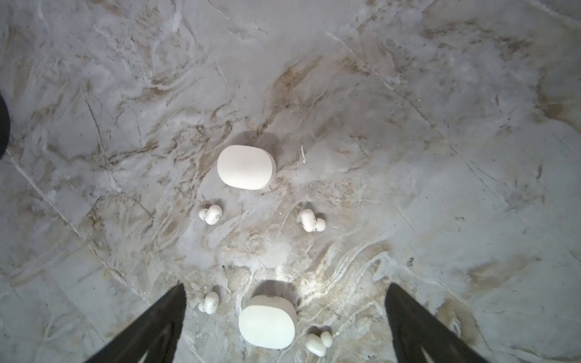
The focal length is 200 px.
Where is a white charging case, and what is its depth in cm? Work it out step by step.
Location: (267, 320)
Endpoints: (239, 317), (295, 325)
Span in pixels = √((295 − 239)² + (325 − 317)²) = 57 px
True span ≈ 5.9 cm
Depth = focal length × true span / span in pixels = 200 × 5.9 / 57 = 20.7 cm
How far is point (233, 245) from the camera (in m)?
0.236
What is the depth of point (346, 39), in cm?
20.4
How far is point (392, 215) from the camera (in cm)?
20.1
